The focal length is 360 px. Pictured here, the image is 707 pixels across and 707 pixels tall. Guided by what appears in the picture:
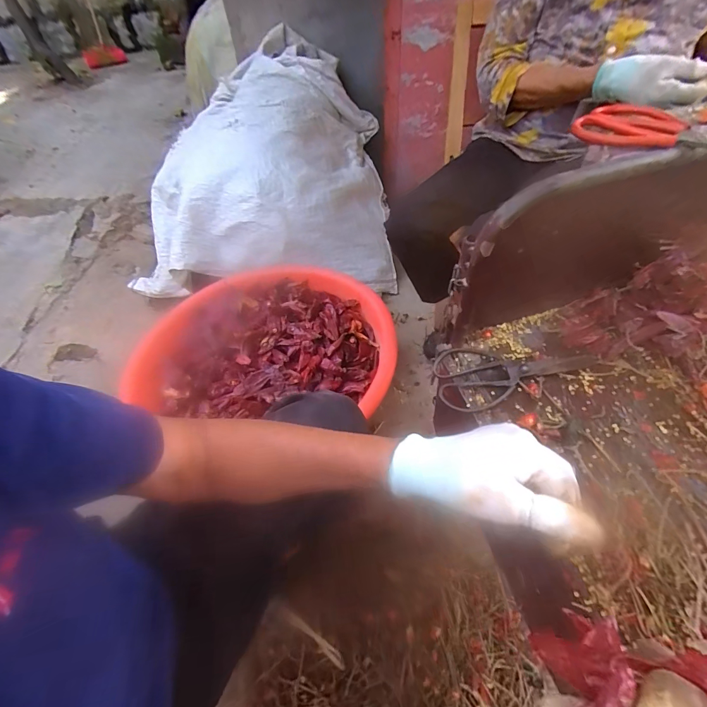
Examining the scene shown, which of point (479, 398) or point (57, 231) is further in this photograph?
point (57, 231)

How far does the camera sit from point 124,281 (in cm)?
128.6

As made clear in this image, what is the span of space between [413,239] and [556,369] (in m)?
0.399

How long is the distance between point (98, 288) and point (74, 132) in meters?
1.287

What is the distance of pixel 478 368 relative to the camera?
1.594ft

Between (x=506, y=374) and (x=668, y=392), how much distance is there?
7.58 inches

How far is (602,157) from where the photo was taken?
14.60 inches

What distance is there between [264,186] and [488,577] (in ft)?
3.403

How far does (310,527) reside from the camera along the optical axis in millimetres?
711

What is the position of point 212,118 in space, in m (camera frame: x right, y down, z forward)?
(-0.396, -0.659, 1.020)

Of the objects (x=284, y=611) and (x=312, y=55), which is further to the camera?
(x=312, y=55)

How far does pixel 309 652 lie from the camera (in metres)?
0.603

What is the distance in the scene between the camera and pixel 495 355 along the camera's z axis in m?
0.495

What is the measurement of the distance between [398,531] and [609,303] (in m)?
0.527

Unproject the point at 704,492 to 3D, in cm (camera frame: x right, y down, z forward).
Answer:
(36.3, 14.4, 37.6)

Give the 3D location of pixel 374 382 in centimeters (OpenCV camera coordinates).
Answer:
(4.3, 5.8, 73.6)

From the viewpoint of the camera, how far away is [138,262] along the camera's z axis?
1.338 metres

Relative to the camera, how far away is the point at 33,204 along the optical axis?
60.74 inches

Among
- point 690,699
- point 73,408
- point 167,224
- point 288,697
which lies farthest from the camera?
point 167,224

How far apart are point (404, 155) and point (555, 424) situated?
1.045m

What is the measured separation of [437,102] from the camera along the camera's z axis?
3.537 ft

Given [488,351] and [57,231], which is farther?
[57,231]

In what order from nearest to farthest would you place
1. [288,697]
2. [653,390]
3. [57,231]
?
[653,390], [288,697], [57,231]
